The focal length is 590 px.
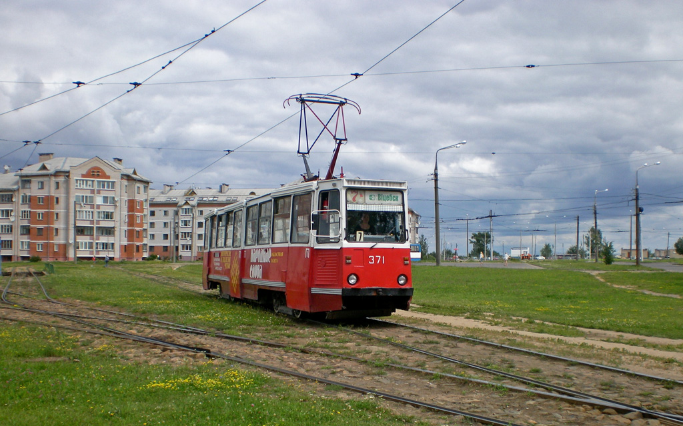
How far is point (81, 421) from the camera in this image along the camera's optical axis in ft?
19.7

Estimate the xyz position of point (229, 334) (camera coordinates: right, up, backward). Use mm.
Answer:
(-2389, -2596, -12562)

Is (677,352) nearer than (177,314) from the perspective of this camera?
Yes

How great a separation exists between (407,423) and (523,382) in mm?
2606

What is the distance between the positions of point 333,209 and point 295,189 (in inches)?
66.1

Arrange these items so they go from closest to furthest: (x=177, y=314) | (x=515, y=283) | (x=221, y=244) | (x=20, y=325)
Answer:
(x=20, y=325) → (x=177, y=314) → (x=221, y=244) → (x=515, y=283)

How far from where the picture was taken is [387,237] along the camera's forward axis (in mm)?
13719

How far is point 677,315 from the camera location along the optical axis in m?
17.2

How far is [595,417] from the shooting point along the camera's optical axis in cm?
648

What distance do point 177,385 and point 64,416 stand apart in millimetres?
1625

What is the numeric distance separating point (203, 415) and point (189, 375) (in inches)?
78.4

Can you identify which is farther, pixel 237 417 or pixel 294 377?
pixel 294 377

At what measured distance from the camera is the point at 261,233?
16906mm

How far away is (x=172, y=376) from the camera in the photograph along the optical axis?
26.7 ft

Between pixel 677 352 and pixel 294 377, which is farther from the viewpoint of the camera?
pixel 677 352

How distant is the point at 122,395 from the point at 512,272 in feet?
129

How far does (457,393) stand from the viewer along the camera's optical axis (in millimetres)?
7598

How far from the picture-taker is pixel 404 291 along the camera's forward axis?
1358cm

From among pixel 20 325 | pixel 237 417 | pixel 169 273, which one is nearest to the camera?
pixel 237 417

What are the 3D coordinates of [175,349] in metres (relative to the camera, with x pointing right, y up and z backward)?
(-3.00, -2.47, -10.62)

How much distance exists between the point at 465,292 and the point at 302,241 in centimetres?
1484

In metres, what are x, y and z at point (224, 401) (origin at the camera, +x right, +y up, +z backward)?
(-1.35, -2.18, -6.79)

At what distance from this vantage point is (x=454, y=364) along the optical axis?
937 centimetres
